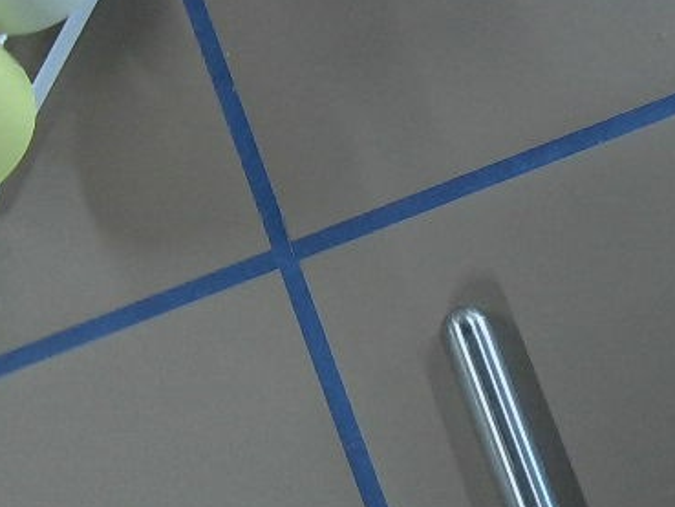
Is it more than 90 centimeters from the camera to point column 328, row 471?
Nope.
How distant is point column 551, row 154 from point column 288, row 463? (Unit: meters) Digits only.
0.190
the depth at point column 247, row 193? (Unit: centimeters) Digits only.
41.0
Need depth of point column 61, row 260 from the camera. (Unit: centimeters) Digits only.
41.9
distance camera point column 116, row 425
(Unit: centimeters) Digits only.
41.3
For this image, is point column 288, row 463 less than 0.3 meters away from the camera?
Nope.
